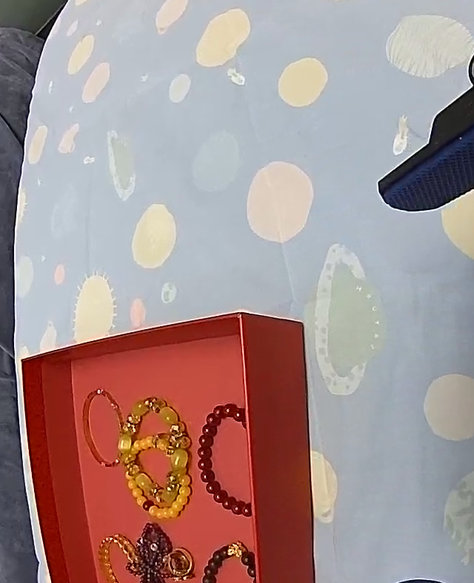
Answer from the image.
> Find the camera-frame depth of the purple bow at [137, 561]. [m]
0.299 m.
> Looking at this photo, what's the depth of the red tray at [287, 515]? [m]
0.200 m.
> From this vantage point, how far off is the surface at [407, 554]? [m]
0.181 m.
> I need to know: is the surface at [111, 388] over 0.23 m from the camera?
Yes.
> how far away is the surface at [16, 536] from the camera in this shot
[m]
0.727 m.
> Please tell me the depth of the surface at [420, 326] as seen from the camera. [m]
0.196 m.
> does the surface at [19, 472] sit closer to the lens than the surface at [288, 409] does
No.
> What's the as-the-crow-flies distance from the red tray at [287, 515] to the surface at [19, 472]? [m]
0.761 m.
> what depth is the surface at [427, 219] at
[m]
0.198 m.
